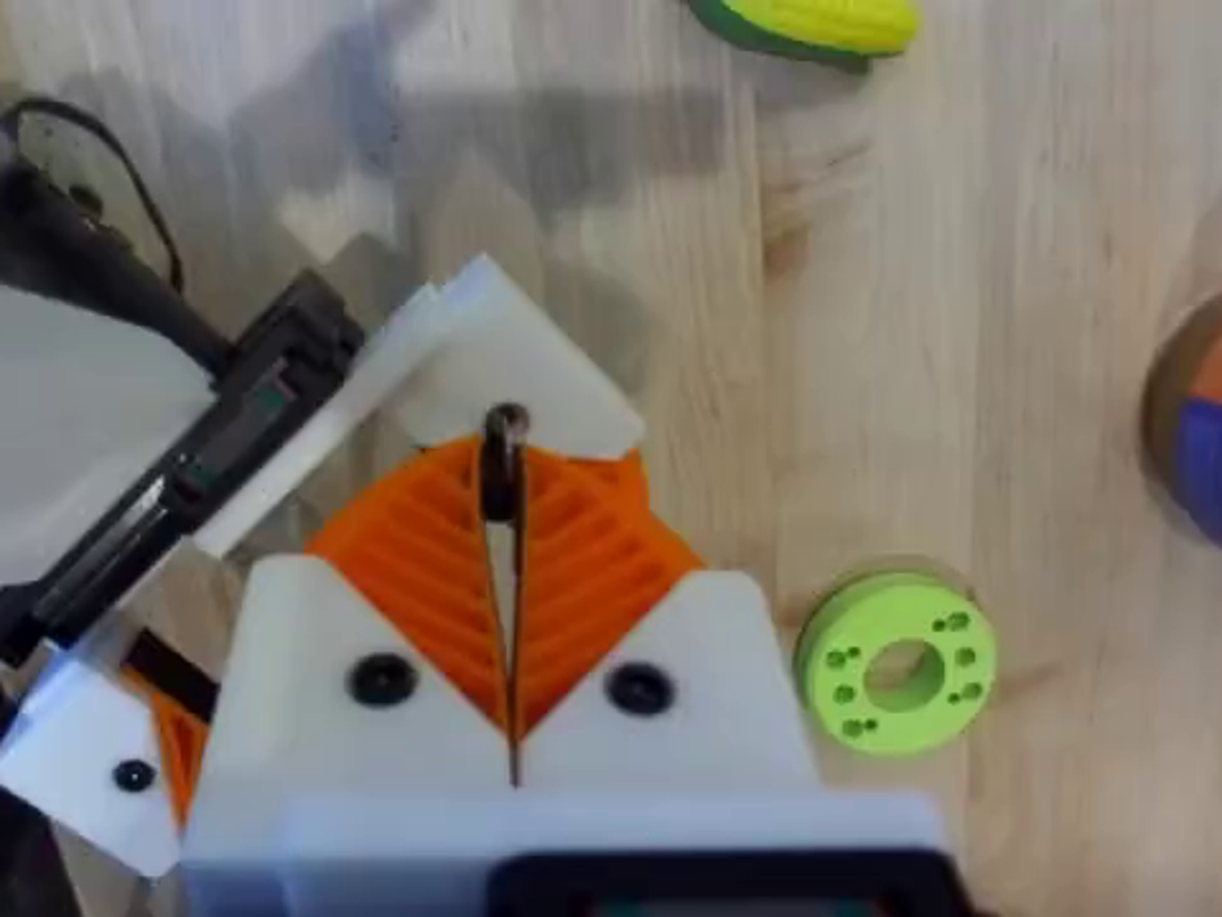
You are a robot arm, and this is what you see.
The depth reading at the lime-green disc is 41.3 cm.
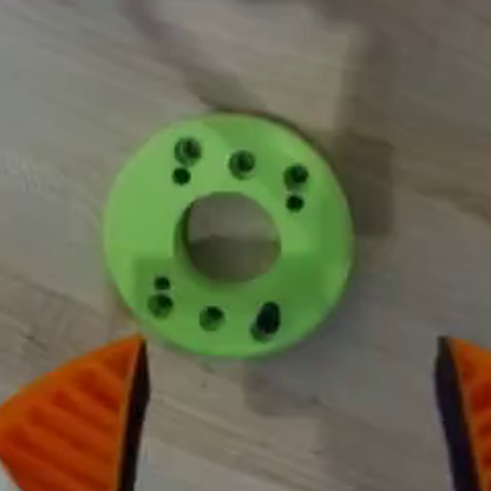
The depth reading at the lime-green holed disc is 25.3 cm.
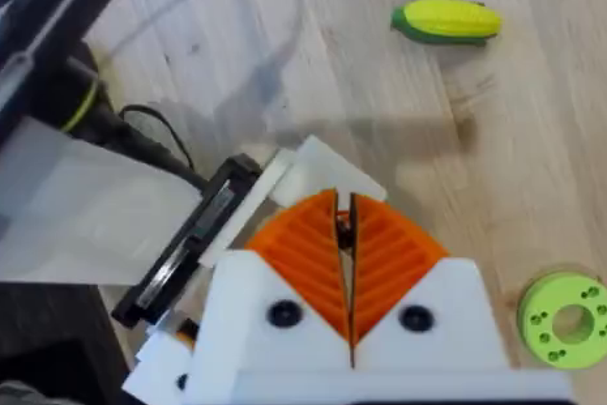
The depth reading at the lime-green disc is 42.6 cm.
